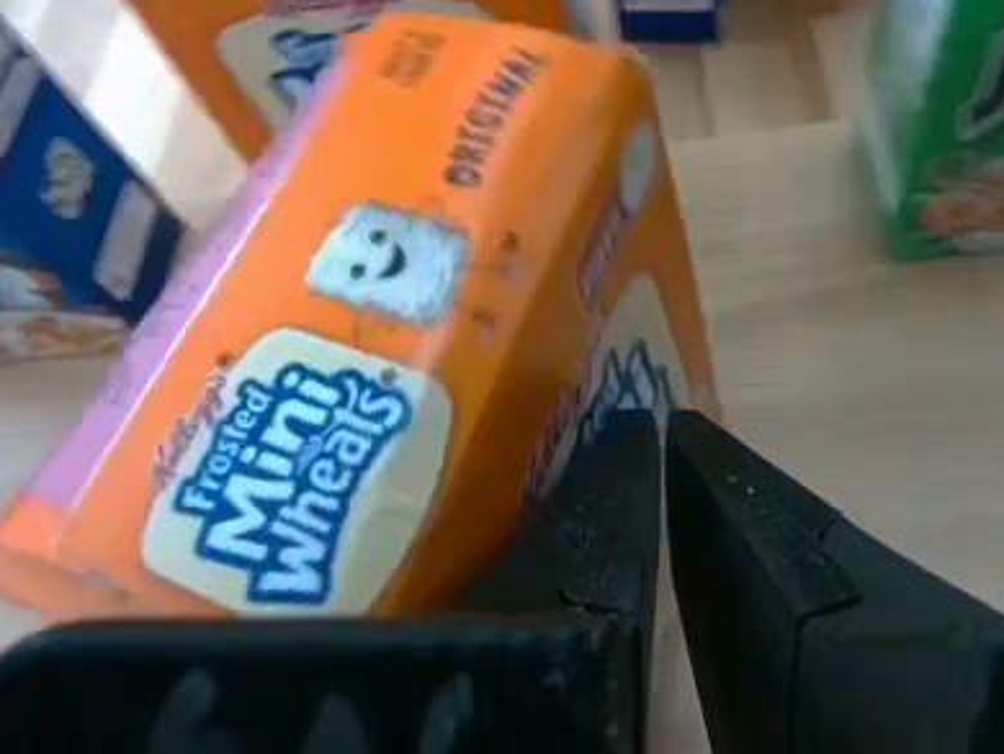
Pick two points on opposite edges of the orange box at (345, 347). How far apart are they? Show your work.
Actual span ≈ 4.0 cm
Edge pixels: (204, 245), (544, 491)
Span in pixels = √((544 − 204)² + (491 − 245)²) = 420 px
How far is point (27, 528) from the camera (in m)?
0.07
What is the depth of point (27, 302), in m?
0.21
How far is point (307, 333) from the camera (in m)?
0.07
